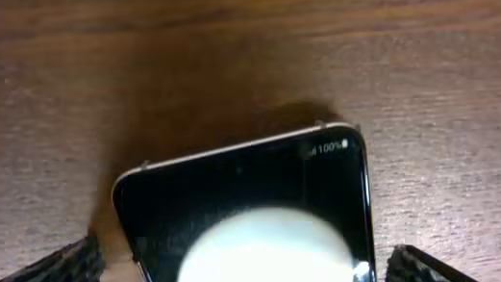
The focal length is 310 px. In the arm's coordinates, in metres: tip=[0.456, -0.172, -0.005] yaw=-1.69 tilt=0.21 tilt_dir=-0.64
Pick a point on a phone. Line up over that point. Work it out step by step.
Phone: at (296, 170)
Going straight down, the gripper lands at: (248, 257)
Gap right in the picture ≈ 0.014 m
Gap up in the picture ≈ 0.029 m
Picture right, in the arm's axes = (cos(yaw), sin(yaw)) = (cos(-1.69), sin(-1.69)) = (-0.119, -0.993)
Picture up, in the arm's axes = (-sin(yaw), cos(yaw)) = (0.993, -0.119)
Move = gap right · picture right + gap up · picture up = 0.014 · (-0.119, -0.993) + 0.029 · (0.993, -0.119) = (0.027, -0.017) m
New position = tip + move = (0.456, -0.172) + (0.027, -0.017) = (0.483, -0.189) m
Length of the move = √(0.027² + (-0.017)²) = 0.032 m
Lined up before moving (within 0.02 m)? 0.032 ≥ 0.02, so no
